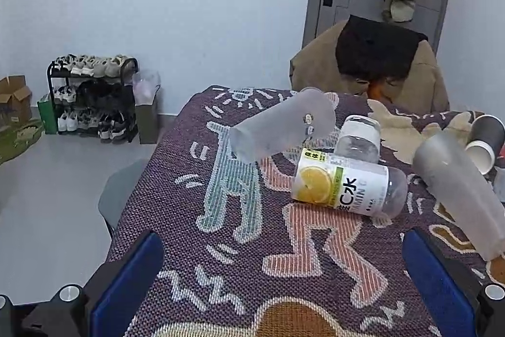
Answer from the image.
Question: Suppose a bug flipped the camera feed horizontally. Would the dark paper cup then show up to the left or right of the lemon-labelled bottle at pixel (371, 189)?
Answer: left

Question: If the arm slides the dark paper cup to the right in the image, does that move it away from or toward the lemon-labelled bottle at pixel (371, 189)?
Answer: away from

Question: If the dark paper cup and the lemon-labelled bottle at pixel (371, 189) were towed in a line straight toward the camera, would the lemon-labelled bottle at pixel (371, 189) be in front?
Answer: yes

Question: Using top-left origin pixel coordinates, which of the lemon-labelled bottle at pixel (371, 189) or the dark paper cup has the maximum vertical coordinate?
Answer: the lemon-labelled bottle

